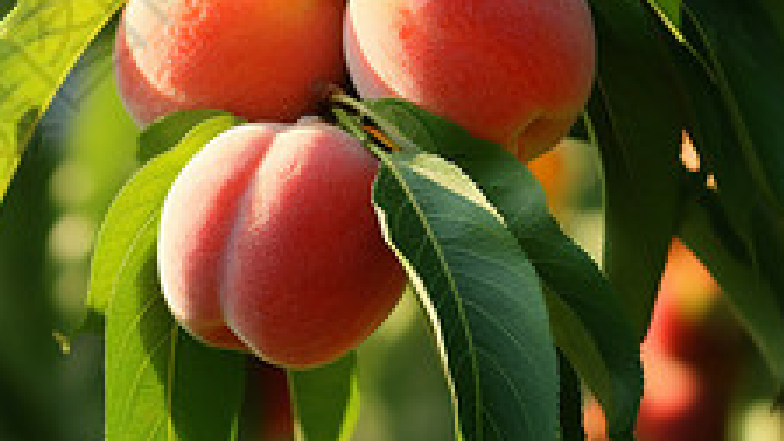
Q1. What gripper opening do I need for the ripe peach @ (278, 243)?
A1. I'd estimate 2.7 inches.

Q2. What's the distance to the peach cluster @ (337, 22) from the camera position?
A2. It's roughly 32.1 inches from the lens.

